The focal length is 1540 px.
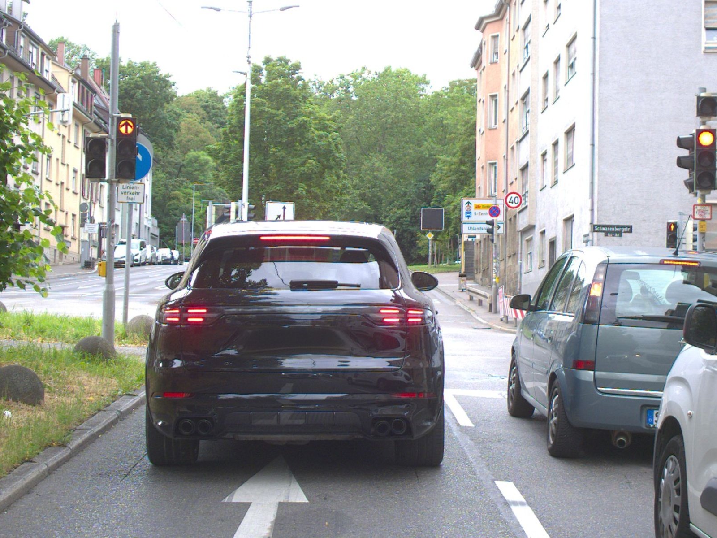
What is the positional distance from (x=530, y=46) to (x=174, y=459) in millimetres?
54214

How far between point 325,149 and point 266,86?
150 inches

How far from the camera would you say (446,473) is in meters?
10.4

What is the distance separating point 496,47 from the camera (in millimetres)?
71559

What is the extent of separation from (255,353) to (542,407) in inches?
190

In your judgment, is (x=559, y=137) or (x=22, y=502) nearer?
(x=22, y=502)

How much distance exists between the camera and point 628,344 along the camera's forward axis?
35.5ft

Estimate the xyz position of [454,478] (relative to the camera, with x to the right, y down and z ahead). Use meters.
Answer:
(0.63, 1.37, 10.14)

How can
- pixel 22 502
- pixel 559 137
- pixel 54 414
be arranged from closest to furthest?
pixel 22 502, pixel 54 414, pixel 559 137

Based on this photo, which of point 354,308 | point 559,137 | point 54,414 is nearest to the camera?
point 354,308

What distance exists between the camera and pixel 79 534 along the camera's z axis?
813 cm

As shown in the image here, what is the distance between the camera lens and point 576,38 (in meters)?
48.6

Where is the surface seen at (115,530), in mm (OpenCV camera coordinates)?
(-1318, 1408, 8338)

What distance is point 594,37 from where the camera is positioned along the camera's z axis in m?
44.4

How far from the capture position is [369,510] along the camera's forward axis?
8916 mm

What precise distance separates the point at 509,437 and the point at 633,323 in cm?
213

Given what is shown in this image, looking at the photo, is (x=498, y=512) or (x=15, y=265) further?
(x=15, y=265)

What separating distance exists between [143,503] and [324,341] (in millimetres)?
1466

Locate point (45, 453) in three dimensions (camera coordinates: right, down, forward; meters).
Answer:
(-2.09, 1.22, 10.26)

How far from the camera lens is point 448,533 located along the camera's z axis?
8.23 m

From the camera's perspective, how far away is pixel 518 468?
10.8 metres

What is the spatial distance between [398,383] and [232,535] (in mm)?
1776

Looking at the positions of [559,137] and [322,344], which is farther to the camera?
[559,137]
